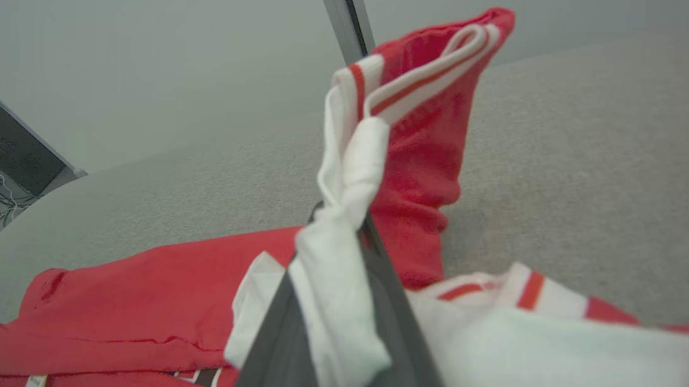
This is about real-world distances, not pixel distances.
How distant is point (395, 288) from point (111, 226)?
1.199 ft

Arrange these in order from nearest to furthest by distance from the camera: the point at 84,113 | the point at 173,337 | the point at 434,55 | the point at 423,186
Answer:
1. the point at 434,55
2. the point at 423,186
3. the point at 173,337
4. the point at 84,113

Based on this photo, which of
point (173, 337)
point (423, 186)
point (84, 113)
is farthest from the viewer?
point (84, 113)

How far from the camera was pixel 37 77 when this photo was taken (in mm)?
736

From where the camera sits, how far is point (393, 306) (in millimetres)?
64

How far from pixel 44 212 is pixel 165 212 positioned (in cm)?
32.6

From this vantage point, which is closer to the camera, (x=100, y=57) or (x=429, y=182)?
(x=429, y=182)

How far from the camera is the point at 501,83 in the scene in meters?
0.277

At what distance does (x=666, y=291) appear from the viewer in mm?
120

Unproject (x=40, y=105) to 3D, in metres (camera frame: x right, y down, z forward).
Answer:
(-0.829, -0.242, 0.802)

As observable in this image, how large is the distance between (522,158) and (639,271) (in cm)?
8.9

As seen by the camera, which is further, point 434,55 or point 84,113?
point 84,113

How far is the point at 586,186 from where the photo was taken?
16.6cm

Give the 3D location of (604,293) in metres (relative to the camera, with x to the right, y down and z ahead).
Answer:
(0.111, 0.043, 0.127)

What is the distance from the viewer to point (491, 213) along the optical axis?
0.174 m

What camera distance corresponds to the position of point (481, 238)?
16.4cm

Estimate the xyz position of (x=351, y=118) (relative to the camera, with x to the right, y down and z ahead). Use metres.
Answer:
(0.002, -0.024, 0.098)

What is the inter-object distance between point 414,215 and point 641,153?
150 mm

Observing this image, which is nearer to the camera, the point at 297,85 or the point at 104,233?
the point at 104,233

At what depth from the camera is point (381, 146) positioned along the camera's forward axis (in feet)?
0.305

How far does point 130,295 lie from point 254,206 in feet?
0.341

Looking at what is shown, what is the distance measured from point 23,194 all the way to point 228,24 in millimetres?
1747

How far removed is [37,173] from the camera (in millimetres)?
1595
